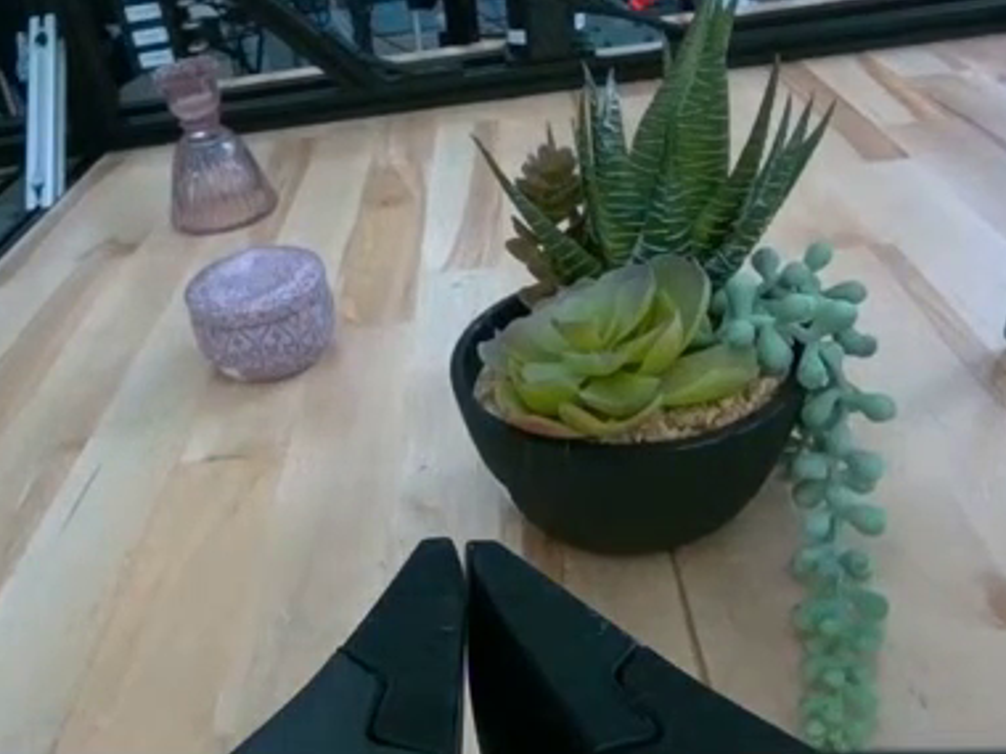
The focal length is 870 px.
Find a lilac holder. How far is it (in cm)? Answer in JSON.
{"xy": [260, 302], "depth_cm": 35.2}
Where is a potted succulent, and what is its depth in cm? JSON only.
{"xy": [649, 377], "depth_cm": 22.0}
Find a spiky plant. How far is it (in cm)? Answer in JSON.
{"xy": [673, 202], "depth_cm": 24.3}
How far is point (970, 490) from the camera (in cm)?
26.3
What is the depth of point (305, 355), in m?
0.37
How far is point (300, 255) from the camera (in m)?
0.38
